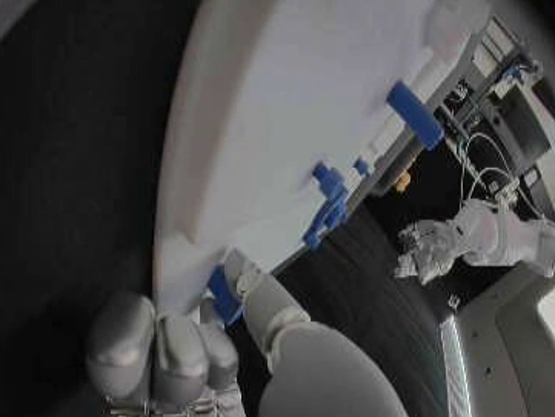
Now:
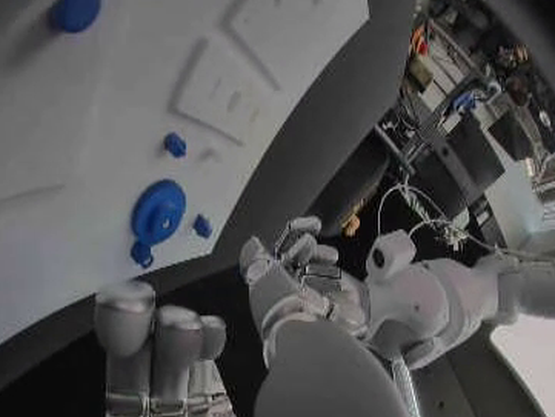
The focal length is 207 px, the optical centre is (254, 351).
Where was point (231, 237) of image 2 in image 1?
hidden
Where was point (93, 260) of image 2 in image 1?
[288, 243]
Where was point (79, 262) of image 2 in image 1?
[284, 244]
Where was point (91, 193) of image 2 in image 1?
[317, 196]
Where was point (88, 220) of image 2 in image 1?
[305, 215]
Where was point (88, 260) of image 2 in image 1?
[287, 243]
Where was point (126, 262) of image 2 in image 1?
[297, 242]
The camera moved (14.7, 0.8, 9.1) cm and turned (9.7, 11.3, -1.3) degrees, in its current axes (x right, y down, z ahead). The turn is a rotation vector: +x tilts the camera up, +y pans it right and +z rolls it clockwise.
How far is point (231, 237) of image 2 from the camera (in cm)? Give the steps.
Match in image 1: hidden, so can't triangulate
Depth ≈ 38.1 cm
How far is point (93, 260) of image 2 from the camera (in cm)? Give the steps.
Match in image 1: (288, 243)
Lens distortion: too large to triangulate
Depth ≈ 15.2 cm
